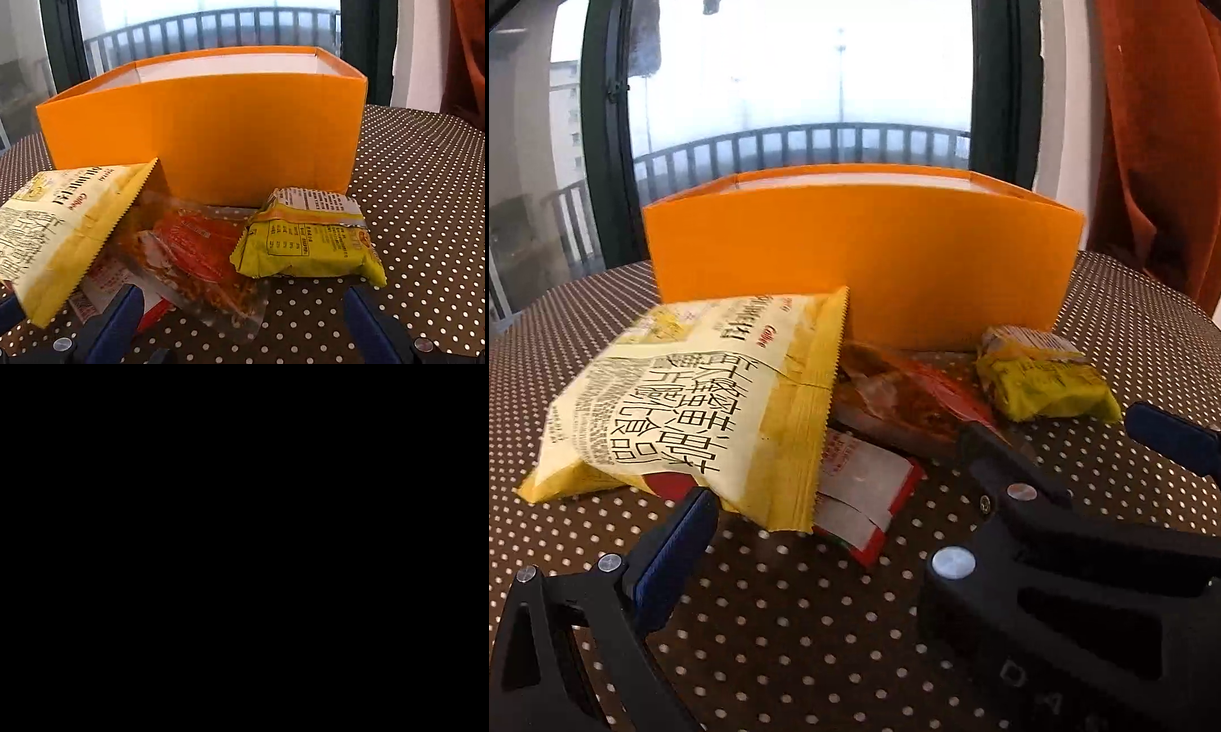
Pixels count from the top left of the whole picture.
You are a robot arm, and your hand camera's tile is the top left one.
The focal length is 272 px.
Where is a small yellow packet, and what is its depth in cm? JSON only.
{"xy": [310, 243], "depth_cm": 16.2}
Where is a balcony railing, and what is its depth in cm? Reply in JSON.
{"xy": [213, 28], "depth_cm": 167.3}
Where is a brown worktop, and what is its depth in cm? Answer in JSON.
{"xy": [442, 220], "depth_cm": 21.0}
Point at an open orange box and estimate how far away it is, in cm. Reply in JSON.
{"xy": [209, 132], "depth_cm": 20.1}
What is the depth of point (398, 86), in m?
0.513
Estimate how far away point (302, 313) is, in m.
0.159
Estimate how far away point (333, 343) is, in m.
0.140
